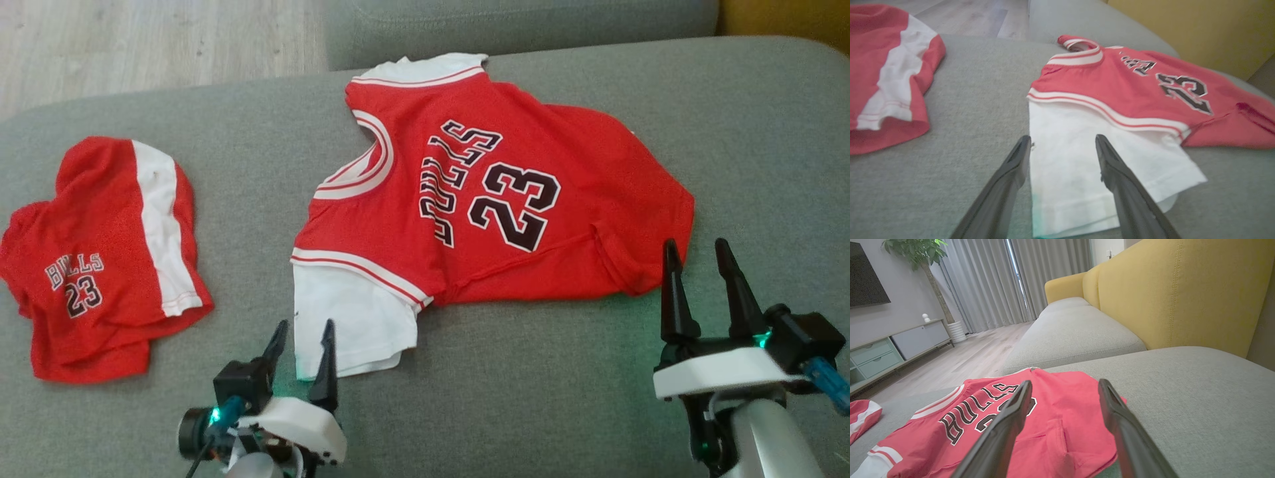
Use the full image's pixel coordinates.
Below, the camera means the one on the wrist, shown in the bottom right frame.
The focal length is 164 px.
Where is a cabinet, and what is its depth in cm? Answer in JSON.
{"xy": [900, 345], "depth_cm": 186.4}
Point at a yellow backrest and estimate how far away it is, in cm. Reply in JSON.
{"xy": [1181, 295], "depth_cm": 44.7}
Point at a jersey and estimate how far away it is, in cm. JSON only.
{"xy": [932, 434], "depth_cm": 22.6}
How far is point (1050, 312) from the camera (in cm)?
149.2
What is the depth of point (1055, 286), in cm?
255.6
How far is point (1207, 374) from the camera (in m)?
0.279
